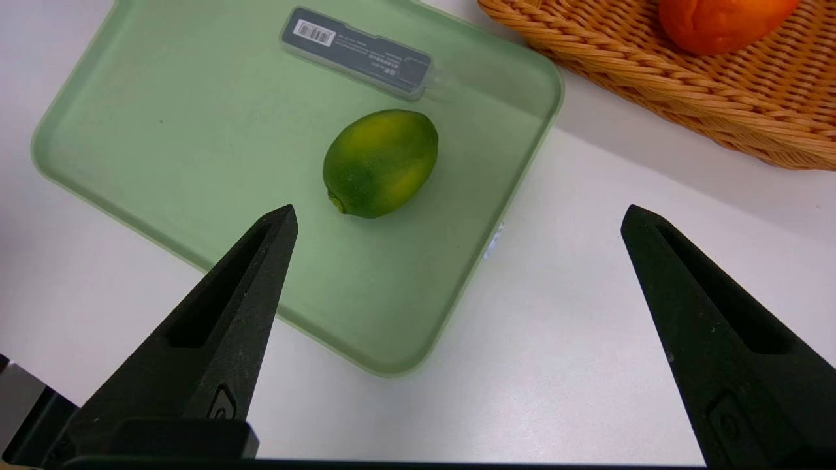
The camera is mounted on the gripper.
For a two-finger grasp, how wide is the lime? 8.5 cm
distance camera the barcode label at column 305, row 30 33.9 cm
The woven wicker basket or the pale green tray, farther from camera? the pale green tray
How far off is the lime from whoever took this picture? 27.2 cm
